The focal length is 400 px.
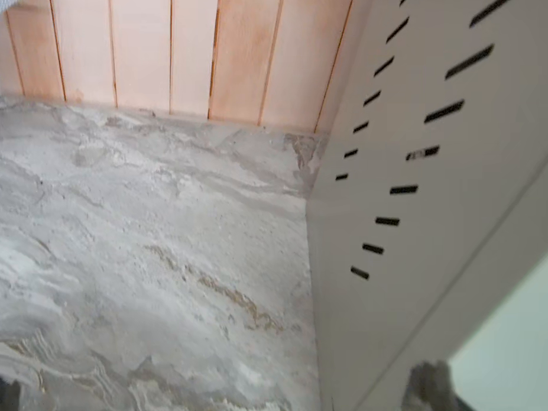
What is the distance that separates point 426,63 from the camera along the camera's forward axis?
0.602ft

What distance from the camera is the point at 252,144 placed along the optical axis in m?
0.442

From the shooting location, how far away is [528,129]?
0.388ft

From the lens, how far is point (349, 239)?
10.24 inches

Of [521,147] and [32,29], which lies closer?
[521,147]

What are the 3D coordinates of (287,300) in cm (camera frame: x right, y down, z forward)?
(0.7, 6.7, 32.0)

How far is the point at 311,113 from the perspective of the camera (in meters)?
0.496

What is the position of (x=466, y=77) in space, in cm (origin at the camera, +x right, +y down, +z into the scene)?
(6.6, -4.3, 15.1)

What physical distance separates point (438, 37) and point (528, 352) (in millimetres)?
113

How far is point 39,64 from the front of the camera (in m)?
0.429

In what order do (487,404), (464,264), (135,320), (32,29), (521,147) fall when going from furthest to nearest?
(32,29) > (135,320) > (487,404) > (464,264) > (521,147)

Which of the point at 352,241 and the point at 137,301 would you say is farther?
the point at 137,301

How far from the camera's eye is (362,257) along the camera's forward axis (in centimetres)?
23.4

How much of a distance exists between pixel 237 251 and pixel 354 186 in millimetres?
122

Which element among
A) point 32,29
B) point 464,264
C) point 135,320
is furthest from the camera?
point 32,29

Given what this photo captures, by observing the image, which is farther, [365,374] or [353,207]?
[353,207]

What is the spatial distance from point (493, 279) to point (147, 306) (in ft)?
0.753

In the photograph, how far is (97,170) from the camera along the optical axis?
1.216 ft

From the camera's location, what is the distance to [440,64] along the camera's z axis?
0.563ft

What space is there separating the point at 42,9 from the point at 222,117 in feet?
0.777

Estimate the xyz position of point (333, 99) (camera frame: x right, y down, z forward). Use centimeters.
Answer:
(6.6, -11.9, 48.5)

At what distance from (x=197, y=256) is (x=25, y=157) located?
206 millimetres

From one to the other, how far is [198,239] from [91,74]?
25.5cm
